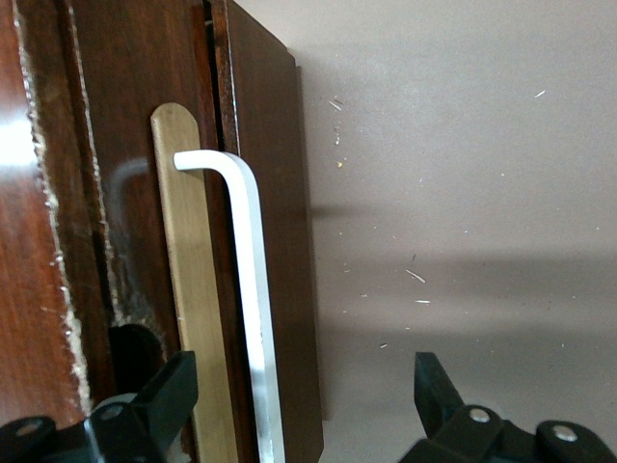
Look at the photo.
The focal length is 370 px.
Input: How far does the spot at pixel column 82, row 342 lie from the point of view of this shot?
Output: 117 millimetres.
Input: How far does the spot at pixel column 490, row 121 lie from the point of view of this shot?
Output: 254 millimetres.
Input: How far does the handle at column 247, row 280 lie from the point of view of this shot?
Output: 149 millimetres.
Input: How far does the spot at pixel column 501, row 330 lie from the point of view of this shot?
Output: 274 millimetres.
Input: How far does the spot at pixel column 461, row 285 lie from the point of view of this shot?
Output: 277 millimetres.
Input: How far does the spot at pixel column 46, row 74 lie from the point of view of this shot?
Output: 108 millimetres.
